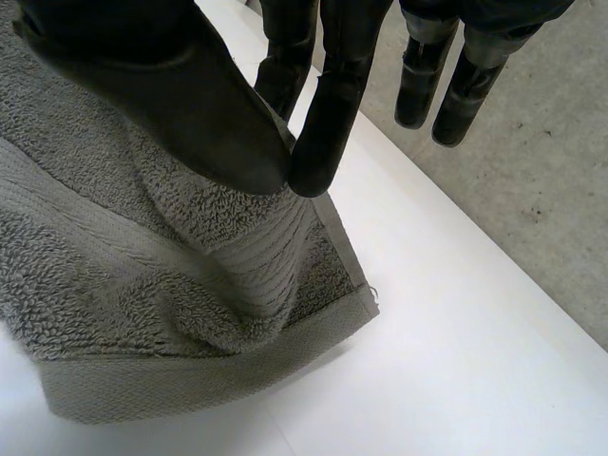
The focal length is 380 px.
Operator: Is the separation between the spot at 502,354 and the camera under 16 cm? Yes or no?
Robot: no
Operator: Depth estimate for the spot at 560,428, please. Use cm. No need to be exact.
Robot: 30 cm
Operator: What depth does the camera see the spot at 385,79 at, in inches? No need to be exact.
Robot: 28 in
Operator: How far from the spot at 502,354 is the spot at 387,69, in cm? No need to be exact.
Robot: 55 cm
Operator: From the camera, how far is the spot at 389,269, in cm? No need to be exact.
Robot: 34 cm
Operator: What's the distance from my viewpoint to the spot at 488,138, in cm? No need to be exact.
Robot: 60 cm
